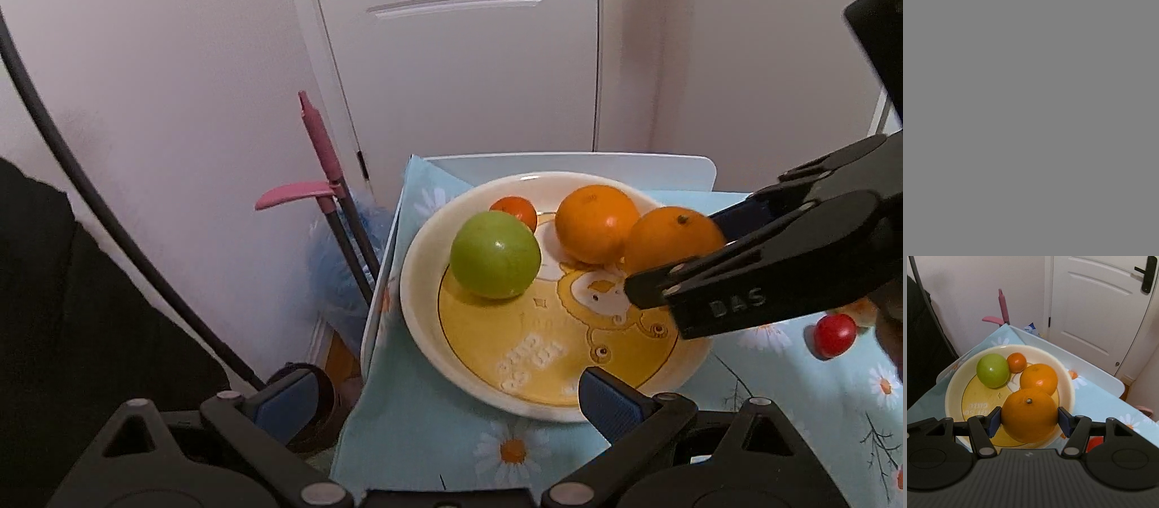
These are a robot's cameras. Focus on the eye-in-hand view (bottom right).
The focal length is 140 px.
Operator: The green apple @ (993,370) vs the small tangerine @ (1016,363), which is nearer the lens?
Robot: green apple
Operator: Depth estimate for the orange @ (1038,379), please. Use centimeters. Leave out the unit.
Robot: 20.7
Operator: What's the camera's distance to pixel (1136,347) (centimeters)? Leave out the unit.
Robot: 89.1
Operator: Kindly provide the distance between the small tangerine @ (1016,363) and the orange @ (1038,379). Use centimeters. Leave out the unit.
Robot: 6.3
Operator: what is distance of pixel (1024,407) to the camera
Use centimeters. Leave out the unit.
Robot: 12.3
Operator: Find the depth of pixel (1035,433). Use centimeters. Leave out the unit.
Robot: 12.0
